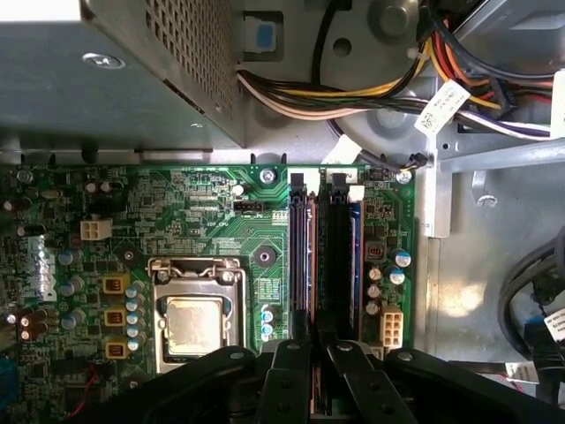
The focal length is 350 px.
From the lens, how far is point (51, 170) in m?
0.189

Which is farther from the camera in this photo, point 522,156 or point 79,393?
point 79,393

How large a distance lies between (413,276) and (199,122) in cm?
14.7

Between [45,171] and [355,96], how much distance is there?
0.567ft

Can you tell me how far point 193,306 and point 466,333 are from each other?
0.162 meters

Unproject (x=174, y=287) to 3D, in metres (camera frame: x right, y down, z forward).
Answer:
(-0.059, 0.039, 0.188)

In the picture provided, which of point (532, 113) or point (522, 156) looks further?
point (532, 113)

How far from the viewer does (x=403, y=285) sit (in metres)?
0.190

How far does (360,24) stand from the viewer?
189mm

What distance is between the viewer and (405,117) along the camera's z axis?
0.193 m

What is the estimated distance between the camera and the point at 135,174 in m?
0.188

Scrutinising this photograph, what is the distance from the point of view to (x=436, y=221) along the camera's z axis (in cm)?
19.1

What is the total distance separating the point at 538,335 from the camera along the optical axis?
0.628 ft

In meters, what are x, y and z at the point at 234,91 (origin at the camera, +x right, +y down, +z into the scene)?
(-0.023, -0.057, 0.161)

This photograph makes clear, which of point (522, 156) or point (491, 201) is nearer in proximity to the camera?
point (522, 156)

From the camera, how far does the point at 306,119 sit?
0.596 feet

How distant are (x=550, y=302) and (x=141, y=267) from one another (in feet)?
0.736
